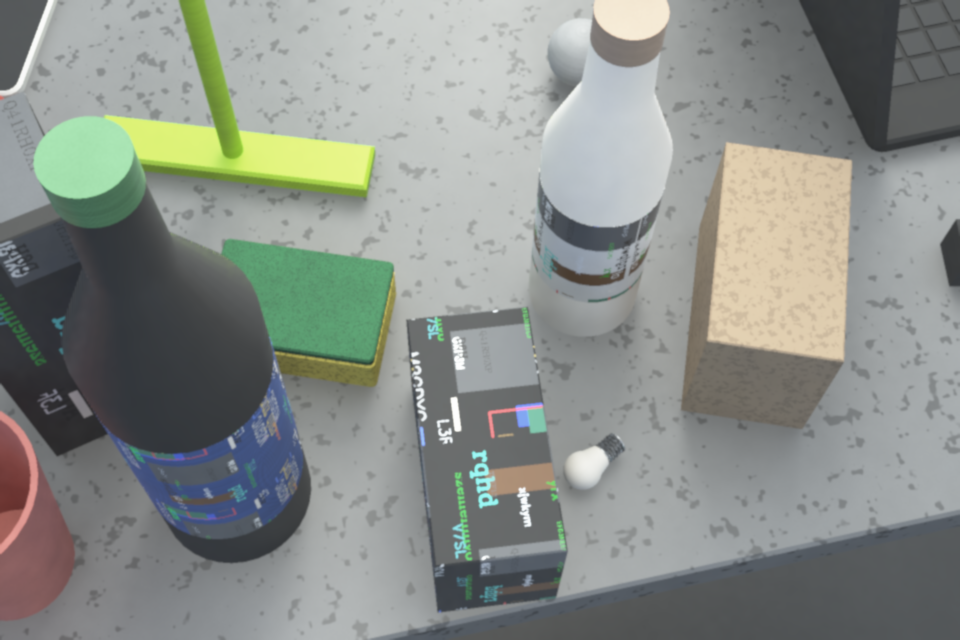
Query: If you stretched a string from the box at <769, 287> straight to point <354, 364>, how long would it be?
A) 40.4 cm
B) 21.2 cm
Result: B
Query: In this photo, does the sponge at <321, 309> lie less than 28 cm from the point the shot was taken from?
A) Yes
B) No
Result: B
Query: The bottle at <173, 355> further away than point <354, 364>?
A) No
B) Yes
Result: A
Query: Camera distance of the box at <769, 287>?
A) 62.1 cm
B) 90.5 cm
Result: A
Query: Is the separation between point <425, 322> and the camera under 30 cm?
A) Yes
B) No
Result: B
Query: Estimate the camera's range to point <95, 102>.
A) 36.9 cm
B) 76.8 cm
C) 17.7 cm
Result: B
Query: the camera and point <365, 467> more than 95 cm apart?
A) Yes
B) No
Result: B
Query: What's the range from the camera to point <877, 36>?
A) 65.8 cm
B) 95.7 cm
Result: A
